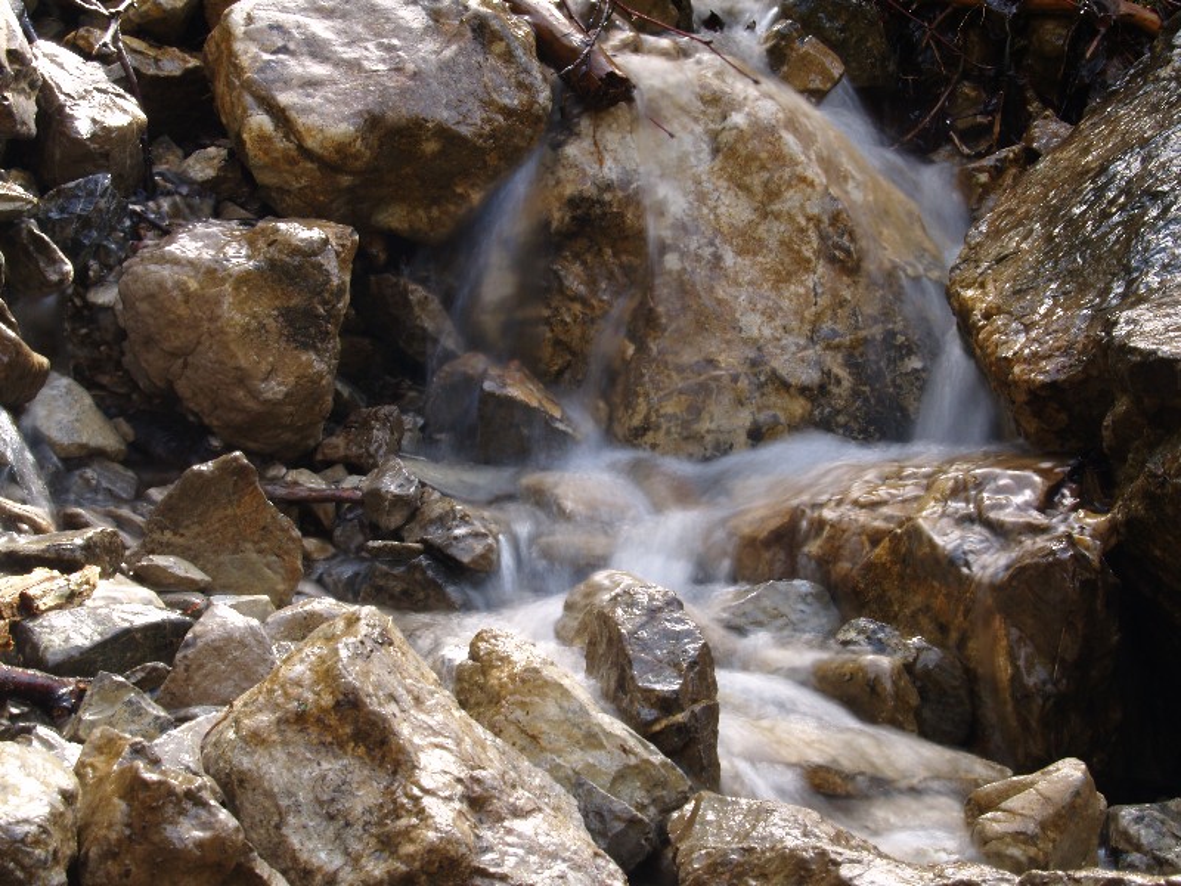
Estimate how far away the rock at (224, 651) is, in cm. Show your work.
Opposite edges: (248, 616), (173, 712)
True size ≈ 32.1 cm
Size in pixels = sqrt((248 - 173)^2 + (712 - 616)^2) = 122 px
Focal length ≈ 1190 px
Depth = focal length * true size / size in pixels = 1190 * 32.1 / 122 = 313.1 cm
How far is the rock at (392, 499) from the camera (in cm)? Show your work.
Opposite edges: (367, 520), (414, 474)
True size ≈ 30.2 cm
Size in pixels = sqrt((414 - 367)^2 + (520 - 474)^2) = 66 px
Depth = focal length * true size / size in pixels = 1190 * 30.2 / 66 = 544.5 cm
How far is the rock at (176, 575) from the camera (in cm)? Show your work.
Opposite edges: (131, 574), (207, 574)
True size ≈ 26.3 cm
Size in pixels = 207 - 131 = 76 px
Depth = focal length * true size / size in pixels = 1190 * 26.3 / 76 = 411.8 cm
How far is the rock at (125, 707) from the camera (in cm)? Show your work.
Opposite edges: (68, 721), (173, 721)
True size ≈ 24.9 cm
Size in pixels = 173 - 68 = 105 px
Depth = focal length * true size / size in pixels = 1190 * 24.9 / 105 = 282.2 cm
